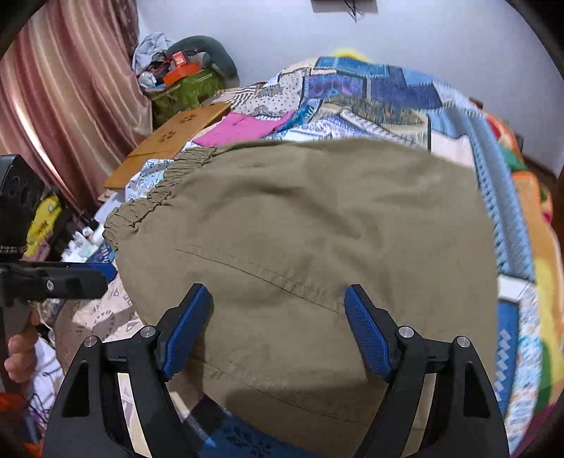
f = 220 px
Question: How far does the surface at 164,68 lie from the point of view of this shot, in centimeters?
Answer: 118.4

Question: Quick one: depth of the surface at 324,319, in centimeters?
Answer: 10.3

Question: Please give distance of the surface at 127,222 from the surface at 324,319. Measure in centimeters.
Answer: 17.7

